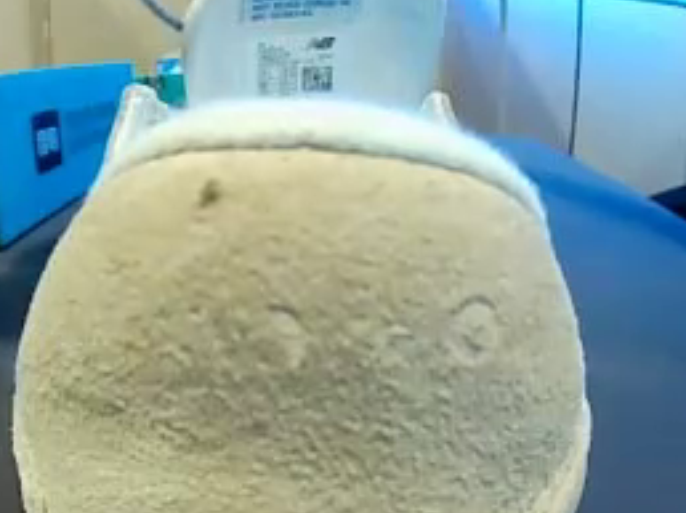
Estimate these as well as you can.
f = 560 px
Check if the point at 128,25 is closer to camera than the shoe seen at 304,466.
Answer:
no
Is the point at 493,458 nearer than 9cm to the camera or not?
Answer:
yes
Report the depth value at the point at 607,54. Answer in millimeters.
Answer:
1862mm
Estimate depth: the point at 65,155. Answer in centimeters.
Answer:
50.2cm
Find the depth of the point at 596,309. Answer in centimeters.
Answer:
30.4cm
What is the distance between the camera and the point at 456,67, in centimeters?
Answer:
206.6cm
